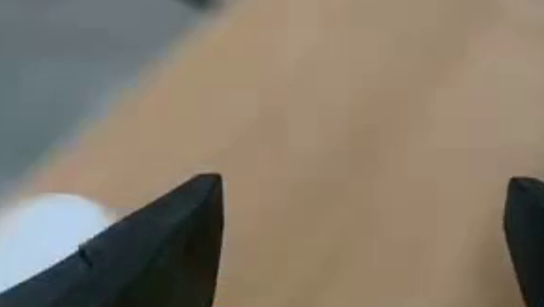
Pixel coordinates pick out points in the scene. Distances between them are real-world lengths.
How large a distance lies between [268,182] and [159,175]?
8.4 cm

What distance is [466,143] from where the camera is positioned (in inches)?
20.44

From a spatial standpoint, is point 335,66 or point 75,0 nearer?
point 335,66

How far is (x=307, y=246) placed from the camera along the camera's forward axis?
45.6 cm

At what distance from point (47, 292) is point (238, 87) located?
1.579ft

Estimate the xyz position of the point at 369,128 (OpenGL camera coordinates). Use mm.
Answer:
(85, 22, -524)

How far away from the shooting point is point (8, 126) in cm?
155.2

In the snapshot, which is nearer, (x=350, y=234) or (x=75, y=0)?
(x=350, y=234)

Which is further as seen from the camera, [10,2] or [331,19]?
[10,2]

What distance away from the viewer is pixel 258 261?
1.468ft

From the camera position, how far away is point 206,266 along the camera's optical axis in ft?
0.311

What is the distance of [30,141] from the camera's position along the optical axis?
1.528 meters

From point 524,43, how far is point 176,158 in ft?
1.217

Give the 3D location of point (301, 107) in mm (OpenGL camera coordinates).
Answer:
(27, 41, -532)

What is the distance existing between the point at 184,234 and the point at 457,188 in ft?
1.443

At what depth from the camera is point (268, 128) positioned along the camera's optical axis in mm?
518

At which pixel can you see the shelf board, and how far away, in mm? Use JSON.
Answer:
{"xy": [430, 133], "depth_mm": 523}

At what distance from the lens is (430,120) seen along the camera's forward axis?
0.532 m
